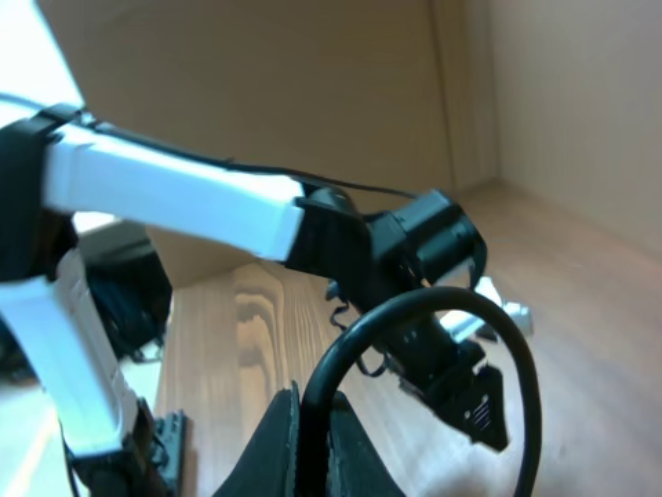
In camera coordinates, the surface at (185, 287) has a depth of 99cm.
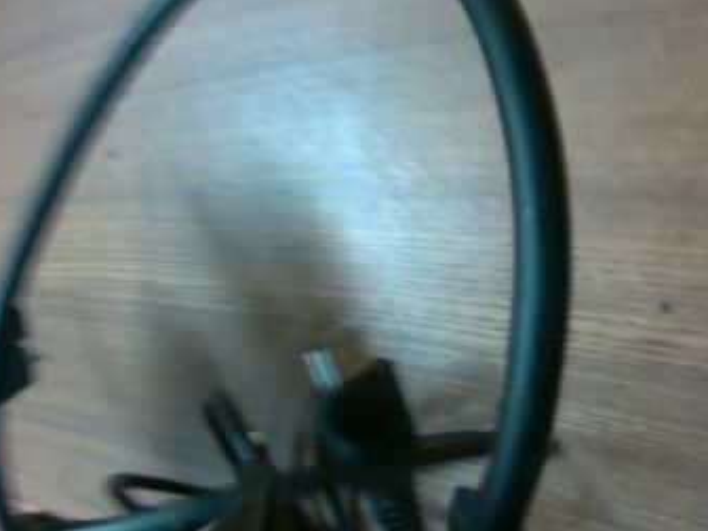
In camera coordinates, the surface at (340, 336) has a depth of 29cm.
